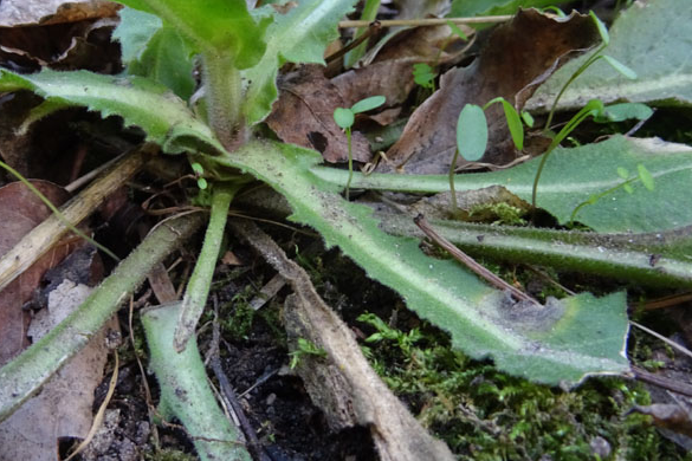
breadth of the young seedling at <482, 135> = 18mm
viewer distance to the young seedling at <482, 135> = 197mm
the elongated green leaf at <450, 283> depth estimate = 192mm
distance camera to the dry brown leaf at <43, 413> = 183mm
